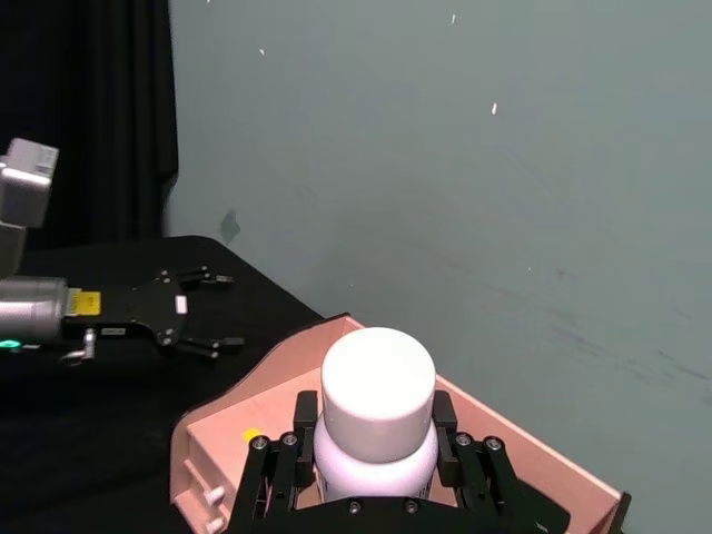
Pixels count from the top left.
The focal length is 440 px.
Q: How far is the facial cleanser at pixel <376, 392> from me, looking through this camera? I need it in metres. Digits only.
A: 0.124
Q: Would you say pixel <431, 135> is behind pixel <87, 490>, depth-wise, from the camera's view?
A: yes
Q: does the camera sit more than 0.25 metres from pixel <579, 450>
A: yes
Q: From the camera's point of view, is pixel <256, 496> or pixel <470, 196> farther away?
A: pixel <470, 196>
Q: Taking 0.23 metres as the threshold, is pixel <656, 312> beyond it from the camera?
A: yes
